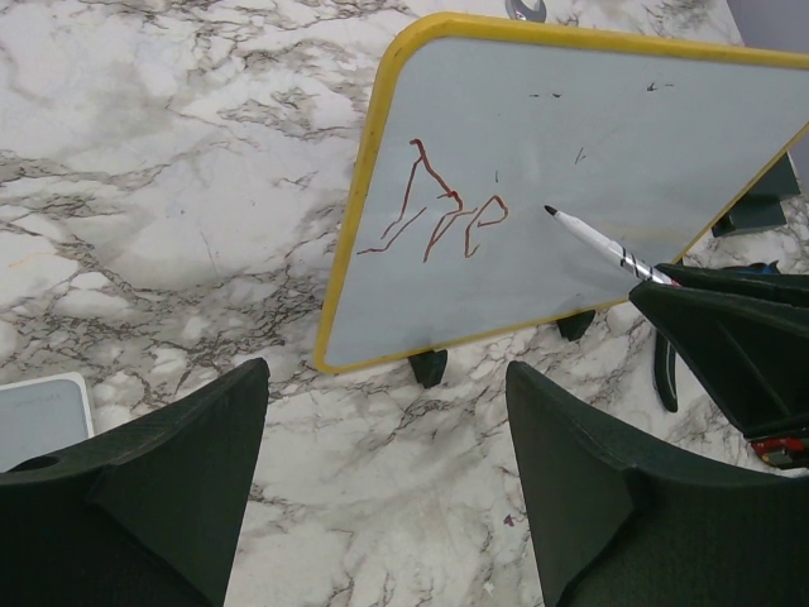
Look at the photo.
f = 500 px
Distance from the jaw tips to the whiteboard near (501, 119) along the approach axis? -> 10.0 centimetres
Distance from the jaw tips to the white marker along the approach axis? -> 9.7 centimetres
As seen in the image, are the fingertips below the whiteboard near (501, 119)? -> yes
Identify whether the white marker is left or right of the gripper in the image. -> right
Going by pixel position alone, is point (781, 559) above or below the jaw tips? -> below
